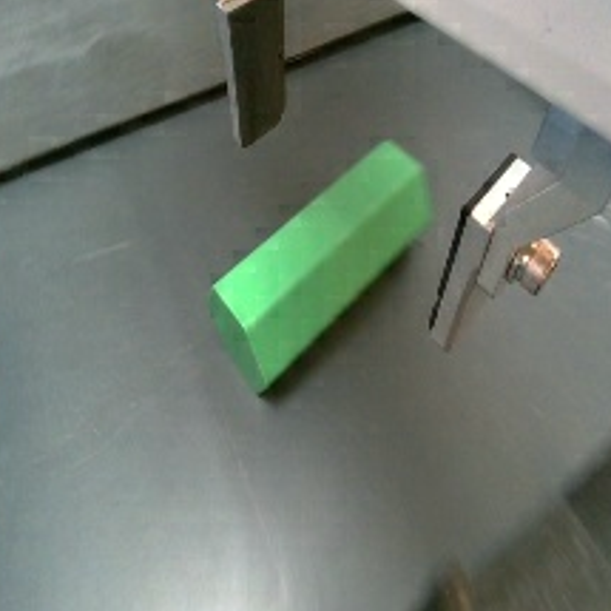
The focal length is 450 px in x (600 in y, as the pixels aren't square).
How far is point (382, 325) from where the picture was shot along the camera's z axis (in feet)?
0.67

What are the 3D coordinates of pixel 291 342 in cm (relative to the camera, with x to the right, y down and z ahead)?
(-0.5, 1.1, 17.7)

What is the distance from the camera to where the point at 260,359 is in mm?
169

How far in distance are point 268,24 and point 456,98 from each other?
0.20 m

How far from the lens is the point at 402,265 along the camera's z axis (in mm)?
221

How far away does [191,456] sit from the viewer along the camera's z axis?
0.18m

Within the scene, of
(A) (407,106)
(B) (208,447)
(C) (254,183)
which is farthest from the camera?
(A) (407,106)

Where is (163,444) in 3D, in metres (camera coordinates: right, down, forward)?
(-0.057, 0.042, 0.181)

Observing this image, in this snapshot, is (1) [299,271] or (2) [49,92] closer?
(1) [299,271]

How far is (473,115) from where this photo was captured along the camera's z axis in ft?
0.91

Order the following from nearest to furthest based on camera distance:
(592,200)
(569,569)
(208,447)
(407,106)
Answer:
(592,200) → (569,569) → (208,447) → (407,106)

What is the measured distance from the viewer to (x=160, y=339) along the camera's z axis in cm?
20.5

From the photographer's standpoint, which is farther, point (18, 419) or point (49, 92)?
point (49, 92)

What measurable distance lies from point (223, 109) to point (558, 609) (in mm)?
259

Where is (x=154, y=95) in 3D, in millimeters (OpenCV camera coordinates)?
(-93, -97, 274)

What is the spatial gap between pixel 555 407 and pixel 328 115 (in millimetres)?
180

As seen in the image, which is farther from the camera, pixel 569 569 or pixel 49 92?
pixel 49 92

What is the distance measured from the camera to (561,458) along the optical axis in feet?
0.57

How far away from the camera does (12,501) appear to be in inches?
6.80

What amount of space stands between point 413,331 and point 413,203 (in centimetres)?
4.4

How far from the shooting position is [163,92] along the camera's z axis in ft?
0.90

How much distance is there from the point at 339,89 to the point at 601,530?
0.759ft

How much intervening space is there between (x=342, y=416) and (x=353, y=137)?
0.14 m
